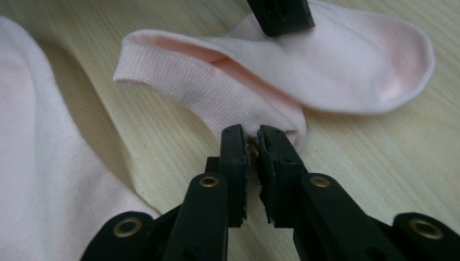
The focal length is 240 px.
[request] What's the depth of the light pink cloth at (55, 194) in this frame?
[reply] around 0.094 metres
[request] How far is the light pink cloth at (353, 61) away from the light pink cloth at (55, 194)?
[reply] around 0.148 metres
